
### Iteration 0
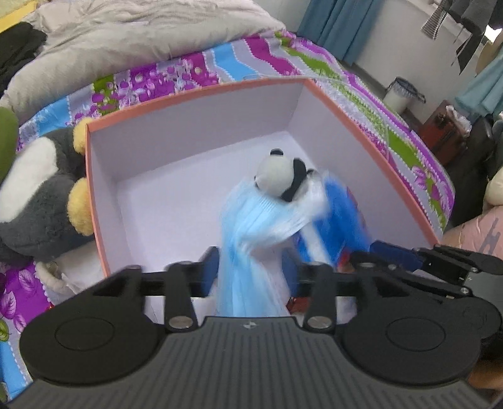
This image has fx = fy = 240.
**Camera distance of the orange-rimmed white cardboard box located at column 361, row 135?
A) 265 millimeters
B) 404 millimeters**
A

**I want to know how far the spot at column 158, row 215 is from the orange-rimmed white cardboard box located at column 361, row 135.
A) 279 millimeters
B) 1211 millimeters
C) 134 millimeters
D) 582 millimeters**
A

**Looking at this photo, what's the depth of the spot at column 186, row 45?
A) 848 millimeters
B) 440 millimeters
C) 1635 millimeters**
B

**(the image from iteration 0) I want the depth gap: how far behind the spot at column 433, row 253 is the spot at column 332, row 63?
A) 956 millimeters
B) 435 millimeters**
B


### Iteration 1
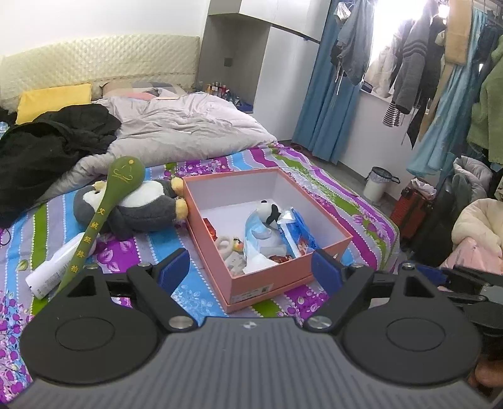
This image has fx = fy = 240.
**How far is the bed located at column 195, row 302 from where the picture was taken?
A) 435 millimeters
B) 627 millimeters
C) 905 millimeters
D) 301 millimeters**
A

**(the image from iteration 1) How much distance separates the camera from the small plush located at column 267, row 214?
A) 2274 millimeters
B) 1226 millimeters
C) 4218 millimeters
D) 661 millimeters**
D

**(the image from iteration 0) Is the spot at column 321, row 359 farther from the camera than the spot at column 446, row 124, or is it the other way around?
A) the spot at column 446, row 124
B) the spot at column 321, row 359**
A

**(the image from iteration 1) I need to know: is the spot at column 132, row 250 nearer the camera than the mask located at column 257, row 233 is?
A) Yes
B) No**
A

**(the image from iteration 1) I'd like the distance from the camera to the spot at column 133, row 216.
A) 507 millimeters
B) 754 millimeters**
A

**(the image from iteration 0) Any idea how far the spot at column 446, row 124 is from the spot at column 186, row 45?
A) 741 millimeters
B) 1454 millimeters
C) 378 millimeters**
B

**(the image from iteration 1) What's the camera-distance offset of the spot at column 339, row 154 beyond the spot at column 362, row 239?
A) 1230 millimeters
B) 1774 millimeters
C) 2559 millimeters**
B

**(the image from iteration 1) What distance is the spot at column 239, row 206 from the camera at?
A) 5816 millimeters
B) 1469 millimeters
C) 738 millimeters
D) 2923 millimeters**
C

